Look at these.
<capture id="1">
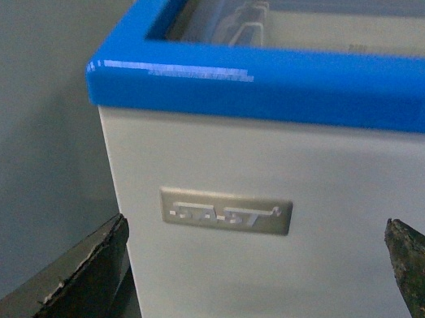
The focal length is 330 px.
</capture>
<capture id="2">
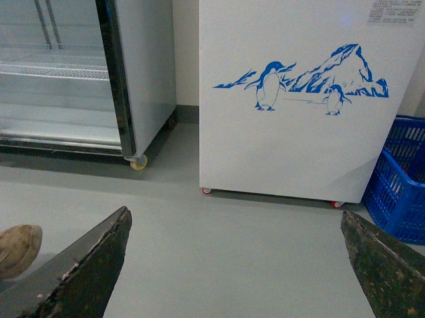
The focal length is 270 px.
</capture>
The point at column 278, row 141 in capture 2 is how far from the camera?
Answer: 29.0 inches
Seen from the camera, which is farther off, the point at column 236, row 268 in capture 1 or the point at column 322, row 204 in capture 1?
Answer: the point at column 236, row 268 in capture 1
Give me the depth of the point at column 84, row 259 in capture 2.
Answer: 2.8 inches
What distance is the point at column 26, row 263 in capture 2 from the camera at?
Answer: 23.9 inches
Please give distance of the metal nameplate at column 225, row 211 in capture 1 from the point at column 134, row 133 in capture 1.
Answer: 2.8 inches
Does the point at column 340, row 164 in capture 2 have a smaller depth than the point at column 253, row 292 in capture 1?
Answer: nope
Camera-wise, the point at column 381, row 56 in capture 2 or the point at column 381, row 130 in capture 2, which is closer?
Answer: the point at column 381, row 56 in capture 2
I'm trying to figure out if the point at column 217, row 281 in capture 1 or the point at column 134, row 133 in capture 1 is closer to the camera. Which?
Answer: the point at column 134, row 133 in capture 1
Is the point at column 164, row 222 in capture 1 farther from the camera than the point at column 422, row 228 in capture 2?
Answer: nope
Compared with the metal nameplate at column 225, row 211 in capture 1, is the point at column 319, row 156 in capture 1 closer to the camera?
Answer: yep
